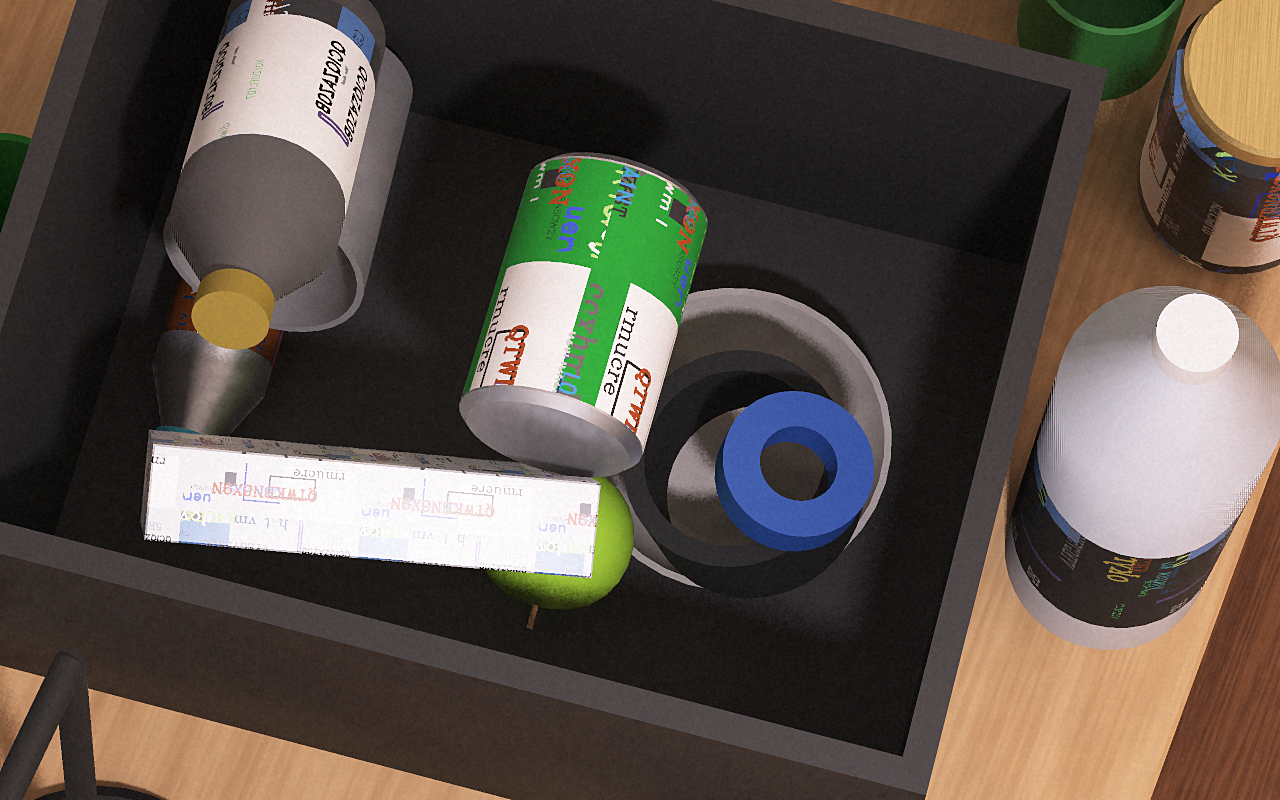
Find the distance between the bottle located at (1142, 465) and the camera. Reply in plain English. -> The bottle located at (1142, 465) appears at a camera distance of 5.3 feet.
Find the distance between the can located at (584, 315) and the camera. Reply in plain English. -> The can located at (584, 315) appears at a camera distance of 5.4 feet.
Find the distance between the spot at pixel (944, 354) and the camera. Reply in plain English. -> The spot at pixel (944, 354) appears at a camera distance of 6.2 feet.
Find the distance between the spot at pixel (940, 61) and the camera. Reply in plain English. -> The spot at pixel (940, 61) appears at a camera distance of 5.6 feet.
